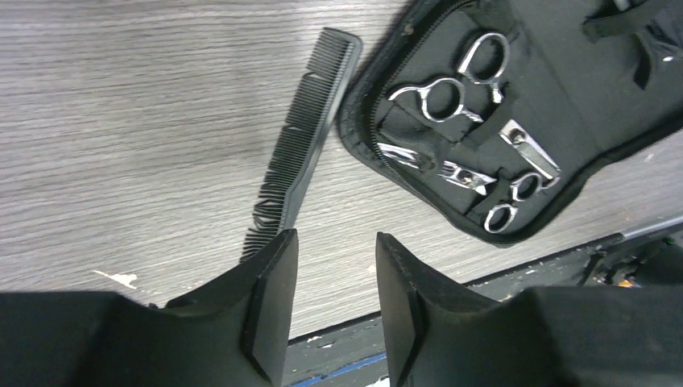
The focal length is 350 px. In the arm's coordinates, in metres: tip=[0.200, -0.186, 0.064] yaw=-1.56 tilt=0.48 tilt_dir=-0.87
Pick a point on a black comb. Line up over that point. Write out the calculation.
Black comb: pixel (335, 56)
Going straight down, the gripper lands at: (300, 181)
Error right in the image ≈ 0.021 m
Error up in the image ≈ 0.062 m
Image right, in the arm's axes = (cos(yaw), sin(yaw)) = (cos(-1.56), sin(-1.56)) = (0.011, -1.000)
Image up, in the arm's axes = (-sin(yaw), cos(yaw)) = (1.000, 0.011)
Move = error right × image right + error up × image up = 0.021 × (0.011, -1.000) + 0.062 × (1.000, 0.011) = (0.062, -0.020) m
New position = tip + move = (0.200, -0.186) + (0.062, -0.020) = (0.262, -0.206) m
Distance to move = √(0.062² + (-0.020)²) = 0.065 m
Lined up before moving (within 0.02 m)? 0.065 ≥ 0.02, so no
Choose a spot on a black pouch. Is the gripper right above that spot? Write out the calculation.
Black pouch: pixel (589, 113)
Going straight down, the gripper lands at: (300, 181)
Error right in the image ≈ 0.200 m
Error up in the image ≈ 0.017 m
Image right, in the arm's axes = (cos(yaw), sin(yaw)) = (cos(-1.56), sin(-1.56)) = (0.011, -1.000)
Image up, in the arm's axes = (-sin(yaw), cos(yaw)) = (1.000, 0.011)
Move = error right × image right + error up × image up = 0.200 × (0.011, -1.000) + 0.017 × (1.000, 0.011) = (0.019, -0.200) m
New position = tip + move = (0.200, -0.186) + (0.019, -0.200) = (0.219, -0.386) m
Distance to move = √(0.019² + (-0.200)²) = 0.201 m
Lined up (within 0.02 m)? 0.201 ≥ 0.02, so no
